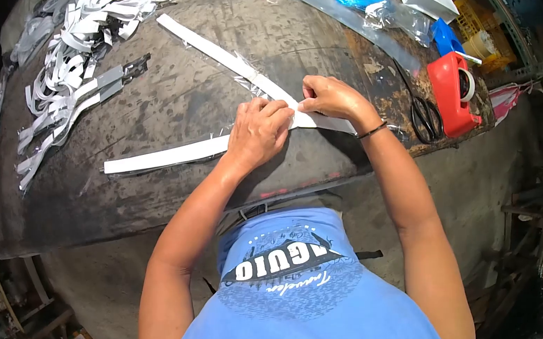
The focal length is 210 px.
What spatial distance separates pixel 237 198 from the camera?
1.284 ft

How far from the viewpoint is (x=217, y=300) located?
228mm

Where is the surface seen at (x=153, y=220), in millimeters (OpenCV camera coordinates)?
(-234, 100, 370)

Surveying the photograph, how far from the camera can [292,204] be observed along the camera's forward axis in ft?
1.54

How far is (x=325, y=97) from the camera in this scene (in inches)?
12.96

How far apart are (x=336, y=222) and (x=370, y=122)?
0.803 feet

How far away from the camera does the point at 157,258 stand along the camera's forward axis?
0.27 m

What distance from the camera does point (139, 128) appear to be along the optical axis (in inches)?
15.29

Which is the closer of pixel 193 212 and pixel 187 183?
pixel 193 212

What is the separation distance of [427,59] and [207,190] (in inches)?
25.57

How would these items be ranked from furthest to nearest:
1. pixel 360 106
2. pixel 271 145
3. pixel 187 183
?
pixel 187 183
pixel 271 145
pixel 360 106

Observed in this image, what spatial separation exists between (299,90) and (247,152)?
179 millimetres

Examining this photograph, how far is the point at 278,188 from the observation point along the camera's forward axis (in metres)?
0.39

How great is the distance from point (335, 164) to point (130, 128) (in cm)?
43.7

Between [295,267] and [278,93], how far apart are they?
31.5cm

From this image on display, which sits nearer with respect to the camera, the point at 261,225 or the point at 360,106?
the point at 360,106

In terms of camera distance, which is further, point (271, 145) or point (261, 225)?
point (261, 225)

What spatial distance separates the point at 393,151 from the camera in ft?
0.91

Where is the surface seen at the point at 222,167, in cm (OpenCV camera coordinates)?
(-7.9, -0.3, 34.3)

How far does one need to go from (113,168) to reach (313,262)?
43.4 cm

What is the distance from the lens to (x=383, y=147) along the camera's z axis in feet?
0.94

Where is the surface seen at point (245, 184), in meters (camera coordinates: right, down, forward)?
(-0.049, 0.028, 0.393)

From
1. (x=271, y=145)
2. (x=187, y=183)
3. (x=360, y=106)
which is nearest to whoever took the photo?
(x=360, y=106)
